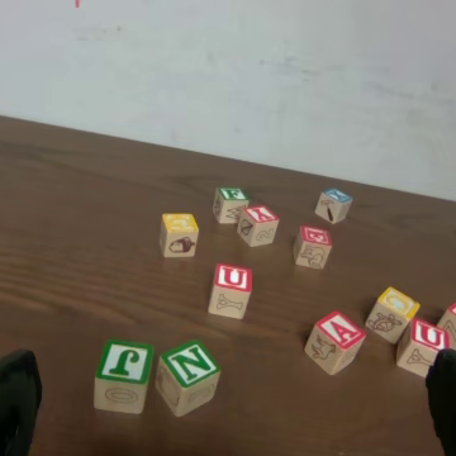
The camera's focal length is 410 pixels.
> How wide is the block at pixel (124, 366), so I know how far to open the claw?
A. 49 mm B. 30 mm
B
> What's the distance from my viewpoint to the block at pixel (124, 366)?
A. 247 mm B. 427 mm C. 740 mm
A
